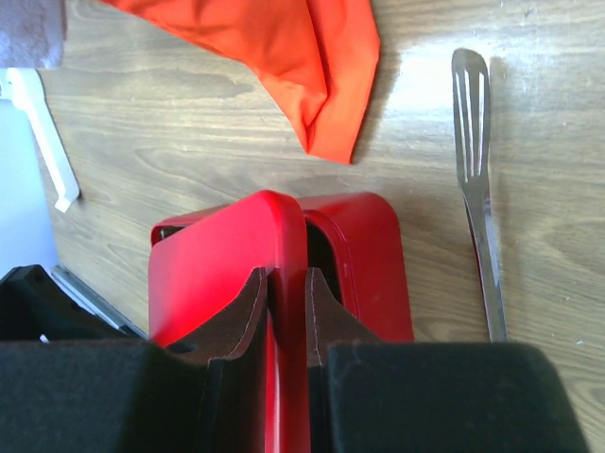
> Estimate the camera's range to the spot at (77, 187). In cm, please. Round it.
52cm
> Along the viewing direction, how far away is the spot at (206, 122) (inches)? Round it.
12in
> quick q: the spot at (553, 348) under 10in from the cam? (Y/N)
Y
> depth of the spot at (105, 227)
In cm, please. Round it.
50cm
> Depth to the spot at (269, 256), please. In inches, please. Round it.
5in
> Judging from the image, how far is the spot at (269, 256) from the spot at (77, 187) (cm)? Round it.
50cm
